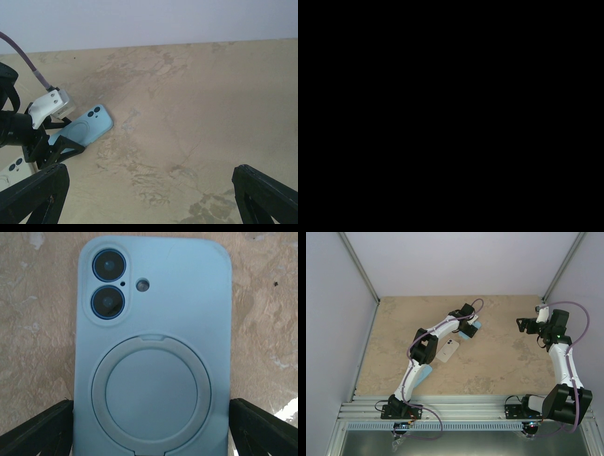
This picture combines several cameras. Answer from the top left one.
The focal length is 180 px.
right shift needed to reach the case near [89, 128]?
Nope
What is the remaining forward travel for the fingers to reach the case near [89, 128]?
About 27.1 cm
